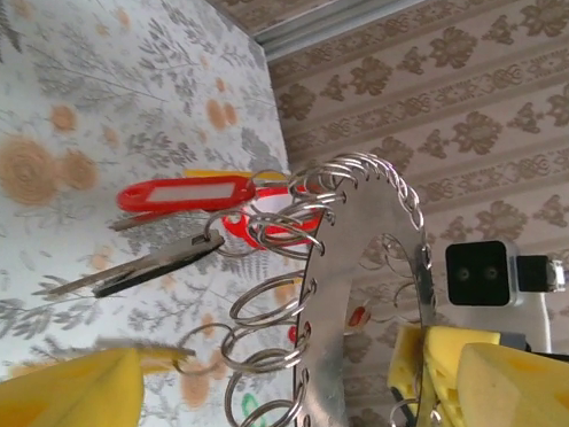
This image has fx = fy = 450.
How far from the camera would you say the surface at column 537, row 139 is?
25.4 inches.
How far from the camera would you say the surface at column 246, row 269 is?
20.5 inches.
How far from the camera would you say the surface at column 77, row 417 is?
2.7 inches.
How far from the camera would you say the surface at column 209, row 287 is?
17.5 inches.
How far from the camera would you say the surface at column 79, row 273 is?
12.1 inches.
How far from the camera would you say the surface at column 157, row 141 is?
16.6 inches.
